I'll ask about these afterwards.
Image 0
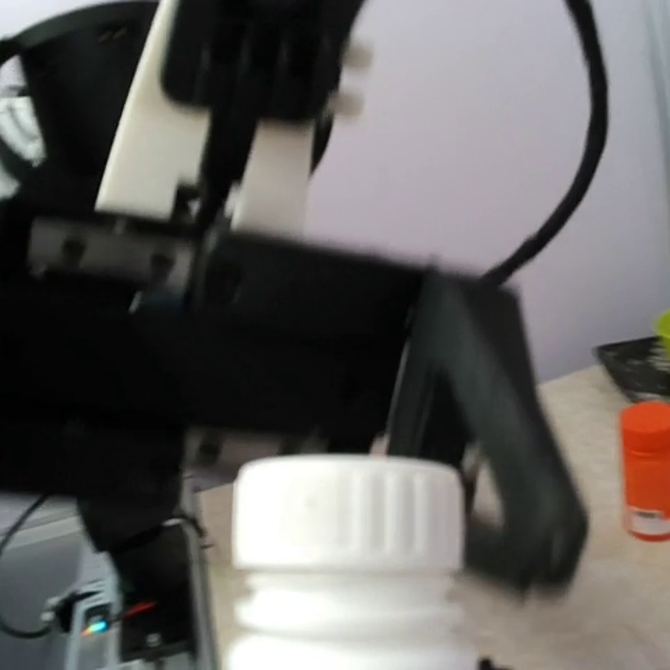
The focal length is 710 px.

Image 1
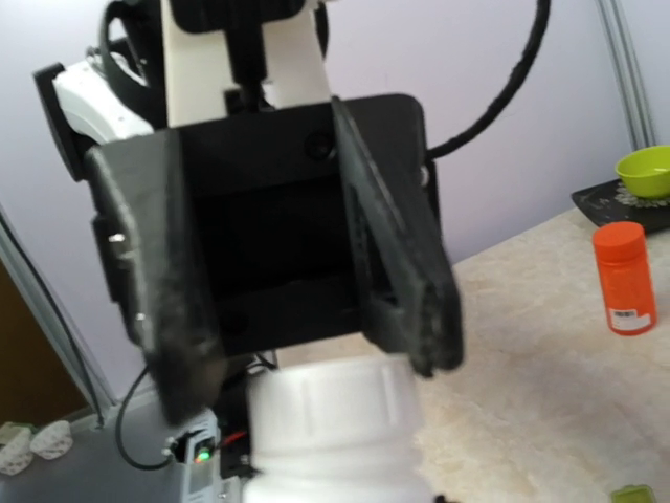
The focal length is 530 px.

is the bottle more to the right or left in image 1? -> right
